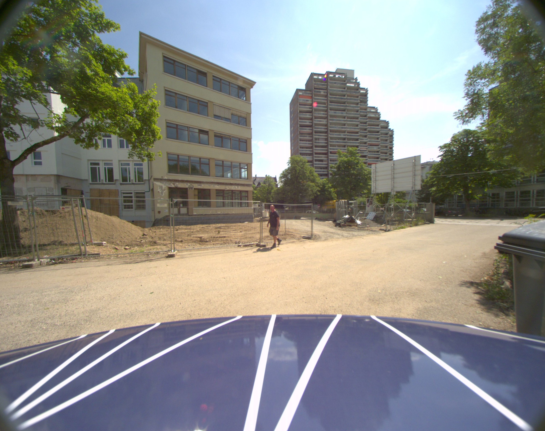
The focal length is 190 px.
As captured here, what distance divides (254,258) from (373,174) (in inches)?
858

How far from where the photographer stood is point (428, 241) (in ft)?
31.5

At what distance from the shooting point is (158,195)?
22.9 meters

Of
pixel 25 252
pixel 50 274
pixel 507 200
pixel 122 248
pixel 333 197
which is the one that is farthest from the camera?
pixel 333 197

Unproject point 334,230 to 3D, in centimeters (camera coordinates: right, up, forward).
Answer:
(508, -122, 1574)

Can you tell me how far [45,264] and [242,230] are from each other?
12211mm

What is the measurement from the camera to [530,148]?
6.98m

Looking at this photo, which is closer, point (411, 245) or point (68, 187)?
point (411, 245)

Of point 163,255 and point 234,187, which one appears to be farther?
point 234,187

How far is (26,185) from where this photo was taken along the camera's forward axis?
74.9 feet

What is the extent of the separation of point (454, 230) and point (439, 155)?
27.7 metres

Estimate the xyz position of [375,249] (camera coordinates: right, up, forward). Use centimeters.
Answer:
(435, -142, 809)

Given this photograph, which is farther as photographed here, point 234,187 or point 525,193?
point 525,193

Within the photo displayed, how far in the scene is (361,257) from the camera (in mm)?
6755

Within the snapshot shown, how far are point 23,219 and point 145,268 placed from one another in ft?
10.9

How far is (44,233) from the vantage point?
9098 mm

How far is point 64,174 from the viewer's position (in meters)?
23.9

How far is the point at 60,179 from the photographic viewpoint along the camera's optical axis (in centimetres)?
2343

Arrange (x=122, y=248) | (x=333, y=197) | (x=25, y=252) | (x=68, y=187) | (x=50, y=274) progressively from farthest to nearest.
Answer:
(x=333, y=197) → (x=68, y=187) → (x=122, y=248) → (x=25, y=252) → (x=50, y=274)

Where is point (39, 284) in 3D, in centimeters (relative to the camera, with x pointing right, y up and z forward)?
(-558, -165, 465)

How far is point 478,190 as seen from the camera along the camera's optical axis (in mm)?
30302

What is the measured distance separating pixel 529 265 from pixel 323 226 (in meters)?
17.8

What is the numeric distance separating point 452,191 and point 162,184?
47619 mm
